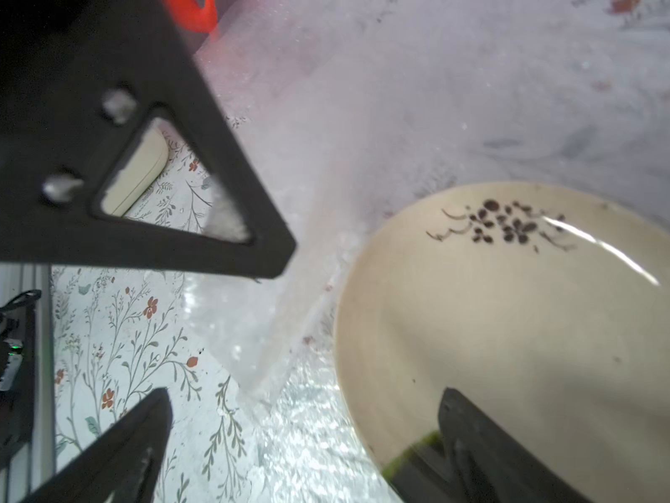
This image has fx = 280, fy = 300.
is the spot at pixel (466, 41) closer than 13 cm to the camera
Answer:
No
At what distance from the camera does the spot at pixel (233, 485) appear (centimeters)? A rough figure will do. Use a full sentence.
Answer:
The spot at pixel (233, 485) lies at roughly 17 cm from the camera.
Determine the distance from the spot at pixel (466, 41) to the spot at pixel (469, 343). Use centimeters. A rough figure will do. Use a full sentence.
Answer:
Measured point to point, the spot at pixel (466, 41) and the spot at pixel (469, 343) are 22 cm apart.
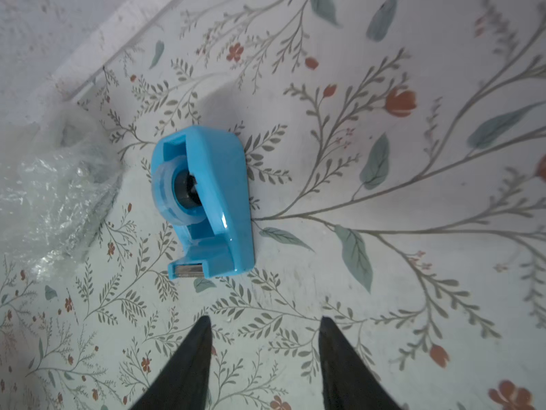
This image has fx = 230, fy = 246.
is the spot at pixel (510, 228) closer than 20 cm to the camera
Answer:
Yes
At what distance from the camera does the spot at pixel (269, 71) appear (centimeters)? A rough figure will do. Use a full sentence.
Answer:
The spot at pixel (269, 71) lies at roughly 17 cm from the camera.
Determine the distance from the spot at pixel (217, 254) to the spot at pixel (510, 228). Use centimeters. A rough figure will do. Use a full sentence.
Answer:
Measured point to point, the spot at pixel (217, 254) and the spot at pixel (510, 228) are 16 cm apart.
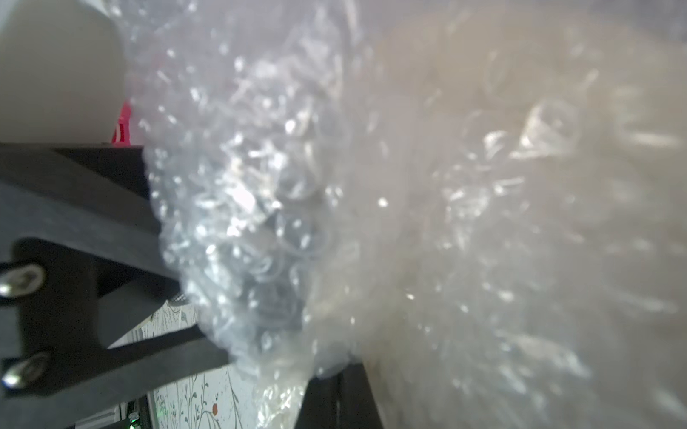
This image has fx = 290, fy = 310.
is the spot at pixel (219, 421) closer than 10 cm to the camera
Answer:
No
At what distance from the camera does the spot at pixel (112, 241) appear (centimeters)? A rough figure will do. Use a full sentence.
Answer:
The spot at pixel (112, 241) lies at roughly 7 cm from the camera.
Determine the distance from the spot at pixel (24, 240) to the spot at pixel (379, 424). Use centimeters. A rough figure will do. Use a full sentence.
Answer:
Measured point to point, the spot at pixel (24, 240) and the spot at pixel (379, 424) are 9 cm apart.
